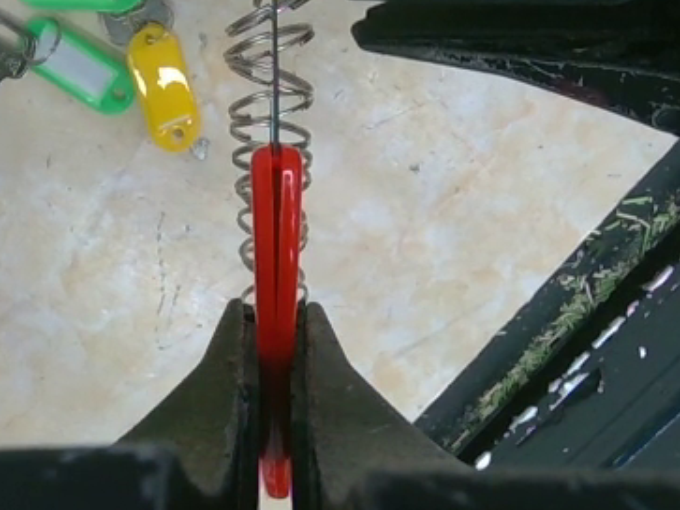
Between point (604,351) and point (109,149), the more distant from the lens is point (604,351).
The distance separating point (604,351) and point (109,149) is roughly 9.8 in.
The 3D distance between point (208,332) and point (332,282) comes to 2.4 in.
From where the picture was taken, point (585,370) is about 14.5 in away.
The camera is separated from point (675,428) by 15.1 in.
